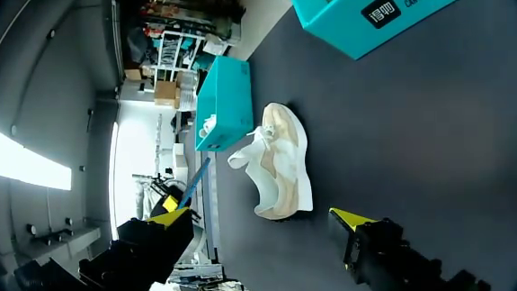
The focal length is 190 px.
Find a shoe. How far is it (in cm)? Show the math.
Location: (275, 159)
Edges: (230, 165), (304, 159)
Apparent size = √((304 - 230)² + (165 - 159)²) = 74 px
Actual size ≈ 16.4 cm
Depth = focal length · actual size / apparent size = 190 · 16.4 / 74 = 42.1 cm
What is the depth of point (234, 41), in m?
3.11
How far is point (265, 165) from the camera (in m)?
0.38
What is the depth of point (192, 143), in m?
1.83
